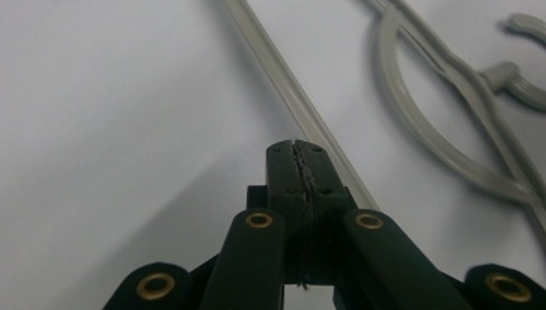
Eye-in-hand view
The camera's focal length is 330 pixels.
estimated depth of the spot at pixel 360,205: 0.144m
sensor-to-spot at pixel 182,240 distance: 0.135m
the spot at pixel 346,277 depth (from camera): 0.073m
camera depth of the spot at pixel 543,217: 0.162m
